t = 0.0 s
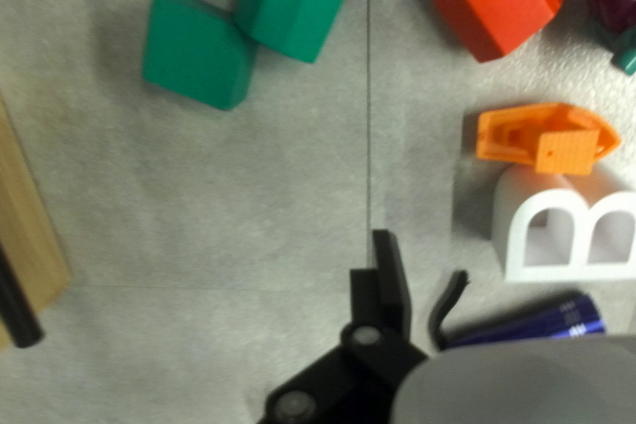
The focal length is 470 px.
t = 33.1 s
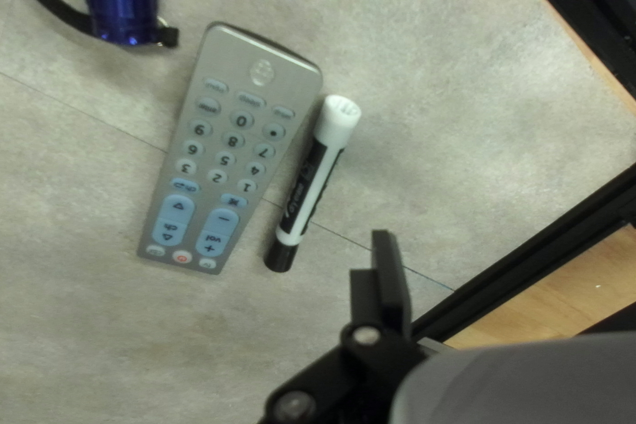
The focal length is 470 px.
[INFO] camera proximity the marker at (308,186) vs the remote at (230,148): remote
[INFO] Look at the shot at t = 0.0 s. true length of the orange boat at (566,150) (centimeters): 6.6
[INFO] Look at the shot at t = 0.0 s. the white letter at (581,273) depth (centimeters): 23.0
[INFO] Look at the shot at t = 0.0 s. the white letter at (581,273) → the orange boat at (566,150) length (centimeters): 6.3
